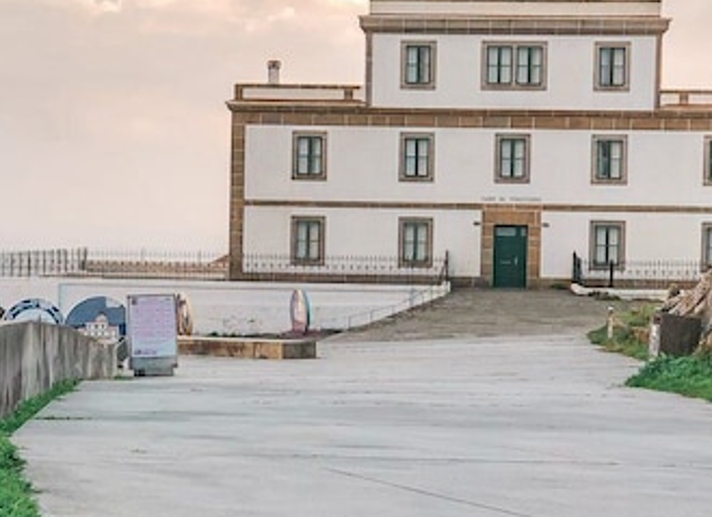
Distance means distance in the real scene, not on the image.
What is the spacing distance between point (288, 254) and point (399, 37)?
8173 mm

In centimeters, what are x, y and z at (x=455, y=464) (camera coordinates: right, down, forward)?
(66, 138, 1198)

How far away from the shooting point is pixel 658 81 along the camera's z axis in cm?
6105

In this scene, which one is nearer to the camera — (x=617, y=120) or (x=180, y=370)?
(x=180, y=370)

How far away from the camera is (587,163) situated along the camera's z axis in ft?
198

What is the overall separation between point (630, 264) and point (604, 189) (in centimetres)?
267

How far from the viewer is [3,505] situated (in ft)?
26.6

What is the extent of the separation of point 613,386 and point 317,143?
35.7 meters

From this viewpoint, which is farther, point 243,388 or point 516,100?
point 516,100

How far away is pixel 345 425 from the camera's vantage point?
15.5 meters

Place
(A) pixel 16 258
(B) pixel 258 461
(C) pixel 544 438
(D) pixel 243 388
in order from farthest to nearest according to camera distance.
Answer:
1. (A) pixel 16 258
2. (D) pixel 243 388
3. (C) pixel 544 438
4. (B) pixel 258 461

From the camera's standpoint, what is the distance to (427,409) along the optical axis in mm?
18391

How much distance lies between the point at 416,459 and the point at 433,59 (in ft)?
160

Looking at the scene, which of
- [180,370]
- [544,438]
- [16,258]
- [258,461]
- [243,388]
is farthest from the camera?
[16,258]

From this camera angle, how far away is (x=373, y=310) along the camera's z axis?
177 feet

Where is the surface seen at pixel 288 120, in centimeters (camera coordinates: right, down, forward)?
(-226, -465, 5955)

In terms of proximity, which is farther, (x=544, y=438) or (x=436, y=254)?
(x=436, y=254)

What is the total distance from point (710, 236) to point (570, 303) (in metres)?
9.16

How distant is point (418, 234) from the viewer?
196ft

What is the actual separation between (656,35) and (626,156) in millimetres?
4245

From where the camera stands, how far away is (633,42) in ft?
199

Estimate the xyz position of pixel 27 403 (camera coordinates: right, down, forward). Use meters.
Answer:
(-2.94, 1.30, 15.60)

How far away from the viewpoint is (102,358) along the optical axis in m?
26.3
